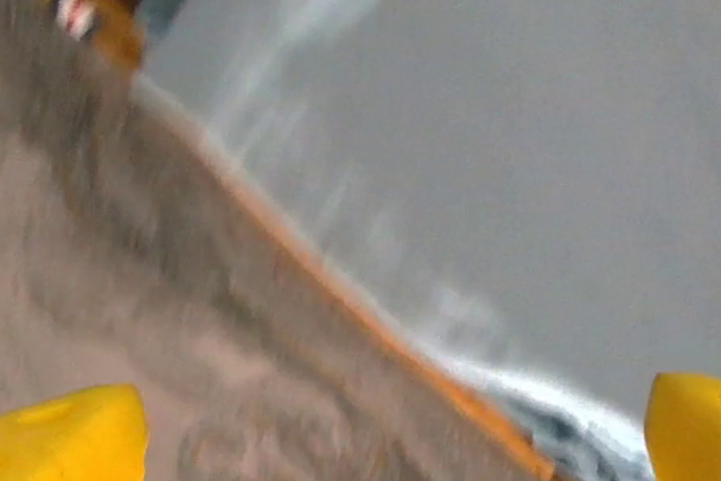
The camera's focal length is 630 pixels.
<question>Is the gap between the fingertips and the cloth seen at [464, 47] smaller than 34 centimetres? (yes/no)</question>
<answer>Yes</answer>
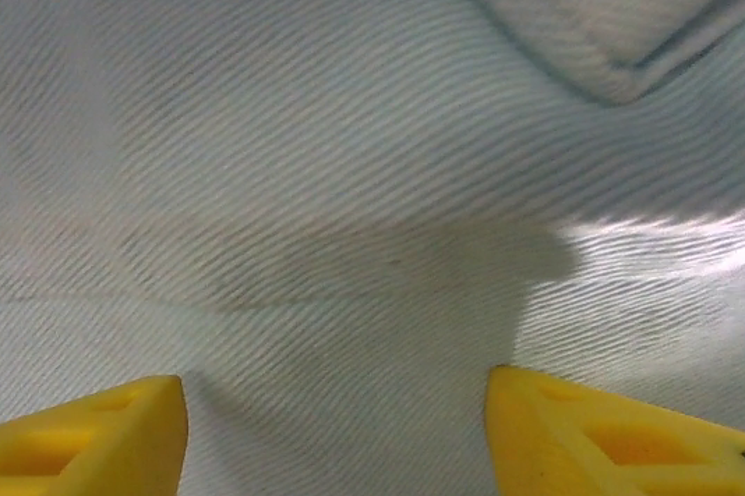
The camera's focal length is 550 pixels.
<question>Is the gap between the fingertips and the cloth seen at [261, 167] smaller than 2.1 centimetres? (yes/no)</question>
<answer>No</answer>
